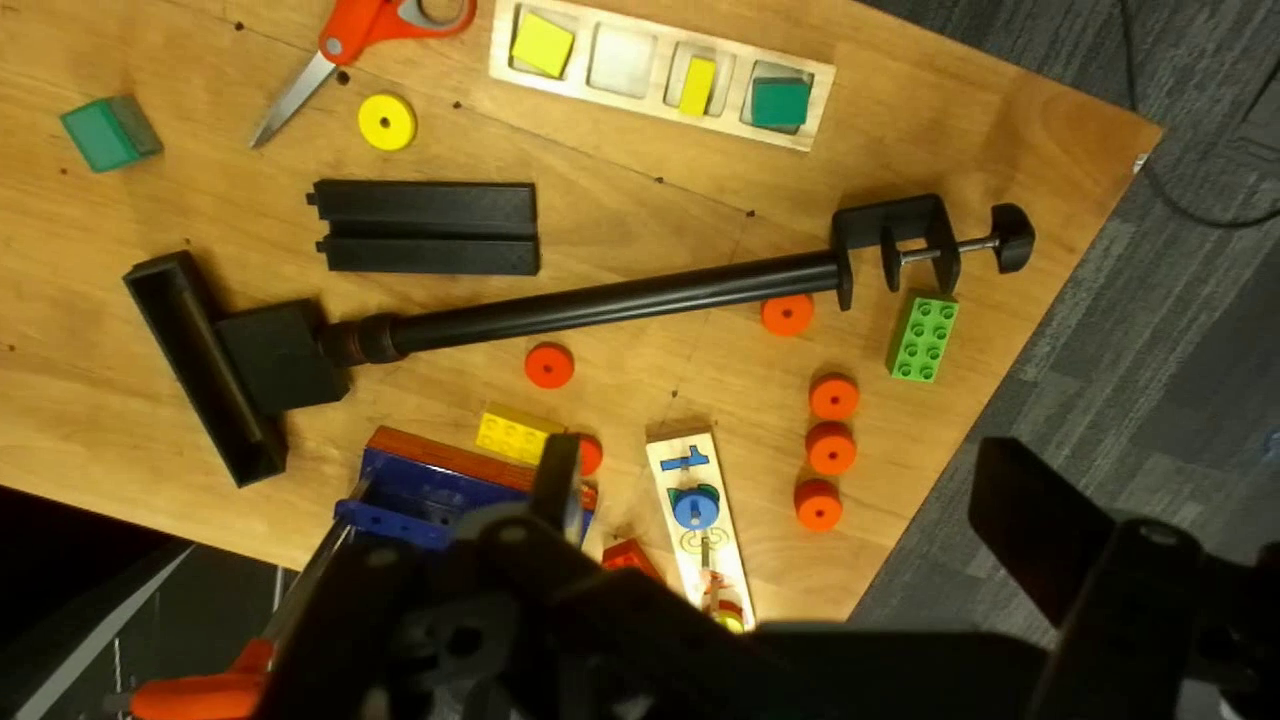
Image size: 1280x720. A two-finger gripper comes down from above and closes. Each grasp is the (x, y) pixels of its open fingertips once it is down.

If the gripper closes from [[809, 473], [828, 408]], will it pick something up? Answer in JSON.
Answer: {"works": true}

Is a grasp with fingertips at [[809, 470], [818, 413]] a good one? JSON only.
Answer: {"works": true}

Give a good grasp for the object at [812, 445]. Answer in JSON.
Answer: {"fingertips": [[793, 452], [864, 433]]}

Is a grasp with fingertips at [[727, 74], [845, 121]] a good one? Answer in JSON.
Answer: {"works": true}

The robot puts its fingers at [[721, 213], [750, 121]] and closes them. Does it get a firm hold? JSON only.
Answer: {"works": false, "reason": "finger_hits_object"}

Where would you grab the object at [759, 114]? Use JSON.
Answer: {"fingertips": [[763, 171], [807, 47]]}

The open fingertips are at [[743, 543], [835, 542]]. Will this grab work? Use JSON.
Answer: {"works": false, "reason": "misses"}

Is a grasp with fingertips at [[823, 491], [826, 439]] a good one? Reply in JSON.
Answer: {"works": false, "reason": "finger_hits_object"}

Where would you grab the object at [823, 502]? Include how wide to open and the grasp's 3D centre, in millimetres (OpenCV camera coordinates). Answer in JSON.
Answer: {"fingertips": [[782, 507], [851, 493]], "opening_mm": 58, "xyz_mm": [144, 114, 610]}

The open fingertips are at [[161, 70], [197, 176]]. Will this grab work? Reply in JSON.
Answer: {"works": false, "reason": "misses"}

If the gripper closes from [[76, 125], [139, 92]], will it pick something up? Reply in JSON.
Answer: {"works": true}

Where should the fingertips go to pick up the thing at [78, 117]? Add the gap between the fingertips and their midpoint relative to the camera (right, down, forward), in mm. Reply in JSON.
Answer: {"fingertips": [[99, 77], [142, 182]], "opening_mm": 70, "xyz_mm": [-359, -160, 506]}

